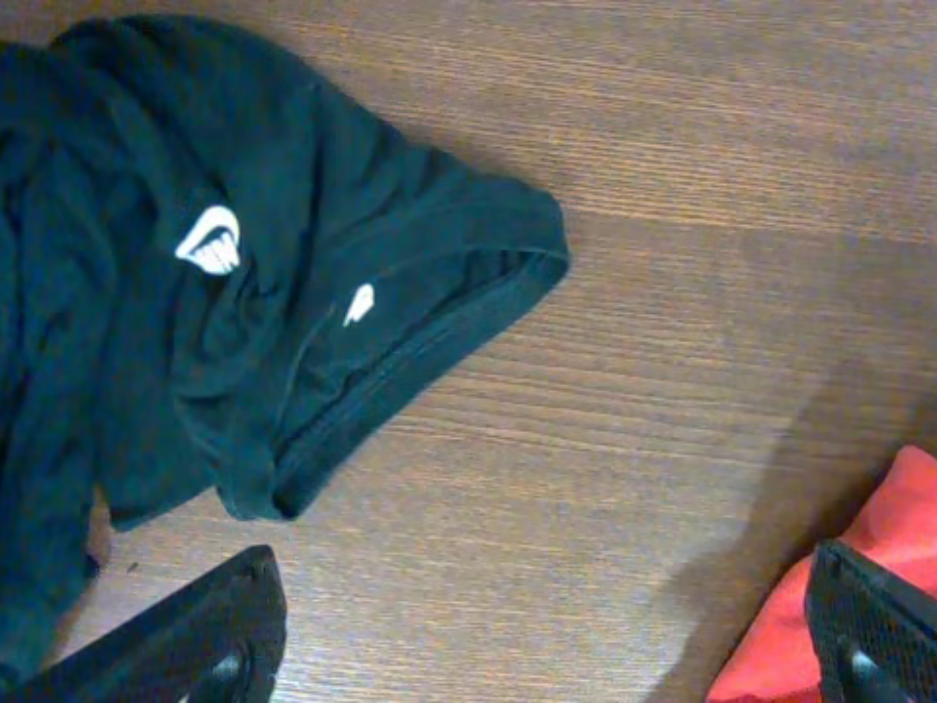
(1) Are the gripper fingertips closer than 40 centimetres to the black garment at 221,266? (yes/no)
Solution: yes
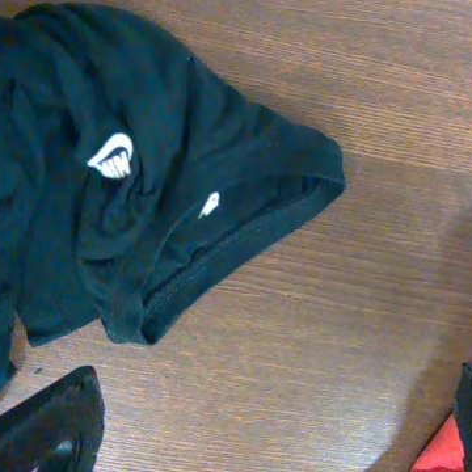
(2) Are the gripper fingertips closer than 10 centimetres to the black garment at 104,181? (yes/no)
Solution: no
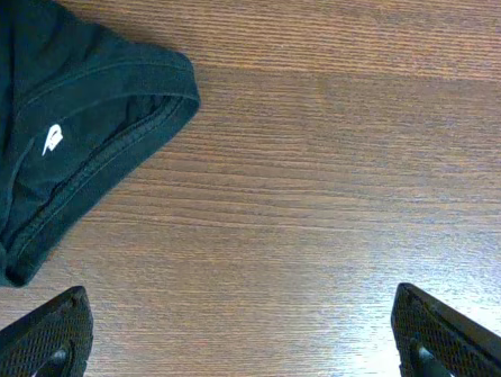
(3) Are the gripper fingertips closer than 10 centimetres to the black garment at 35,105? (yes/no)
Solution: no
